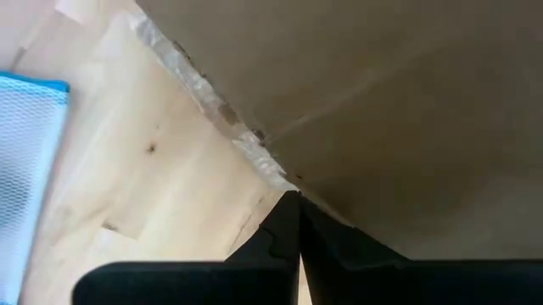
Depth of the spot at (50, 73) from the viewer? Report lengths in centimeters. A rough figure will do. About 26 centimeters from the camera.
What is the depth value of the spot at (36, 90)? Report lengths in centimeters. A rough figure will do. 25 centimeters from the camera.
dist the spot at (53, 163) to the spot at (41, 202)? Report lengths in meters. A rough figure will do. About 0.04 meters apart.
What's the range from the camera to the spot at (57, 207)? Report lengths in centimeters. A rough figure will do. It's 27 centimeters away.
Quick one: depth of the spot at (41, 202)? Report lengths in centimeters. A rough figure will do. It's 26 centimeters away.
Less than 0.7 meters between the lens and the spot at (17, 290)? yes
